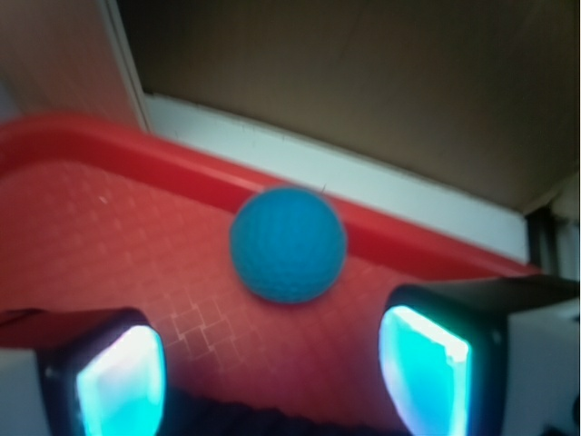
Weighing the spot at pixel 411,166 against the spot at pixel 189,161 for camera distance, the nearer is the spot at pixel 189,161.
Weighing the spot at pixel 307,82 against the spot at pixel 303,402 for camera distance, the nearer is the spot at pixel 303,402.
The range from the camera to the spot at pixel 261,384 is 10 cm.
